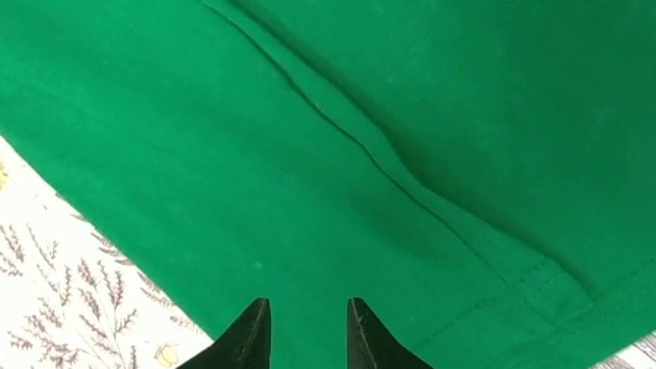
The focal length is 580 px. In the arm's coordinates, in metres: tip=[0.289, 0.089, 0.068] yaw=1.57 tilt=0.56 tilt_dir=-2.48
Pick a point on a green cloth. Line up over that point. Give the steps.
Green cloth: pixel (476, 106)
Where the gripper would land: (366, 229)
Error right in the image ≈ 0.032 m
Error up in the image ≈ 0.044 m
Image right, in the arm's axes = (cos(yaw), sin(yaw)) = (cos(1.57), sin(1.57)) = (0.001, 1.000)
Image up, in the arm's axes = (-sin(yaw), cos(yaw)) = (-1.000, 0.001)
Move = error right × image right + error up × image up = 0.032 × (0.001, 1.000) + 0.044 × (-1.000, 0.001) = (-0.044, 0.032) m
New position = tip + move = (0.289, 0.089) + (-0.044, 0.032) = (0.245, 0.121) m
Distance to move = √((-0.044)² + 0.032²) = 0.054 m
Lined up before moving (within 0.02 m)? 0.054 ≥ 0.02, so no
